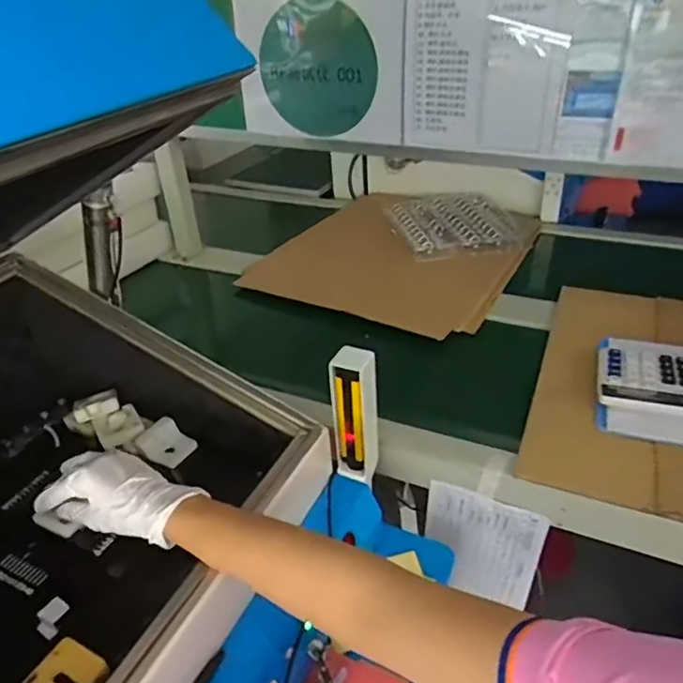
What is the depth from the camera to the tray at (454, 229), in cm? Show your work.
Edges: (396, 230), (514, 216)
Real size across the view ≈ 24.0 cm
Apparent size = √((514 − 396)² + (230 − 216)²) = 119 px
Focal length ≈ 570 px
Distance from the camera = focal length × real size ÷ apparent size = 570 × 24.0 ÷ 119 = 115.0 cm
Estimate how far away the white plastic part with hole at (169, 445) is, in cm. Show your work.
Edges: (149, 426), (182, 462)
Real size across the view ≈ 5.6 cm
Apparent size = √((182 − 149)² + (462 − 426)²) = 49 px
Distance from the camera = focal length × real size ÷ apparent size = 570 × 5.6 ÷ 49 = 65.1 cm
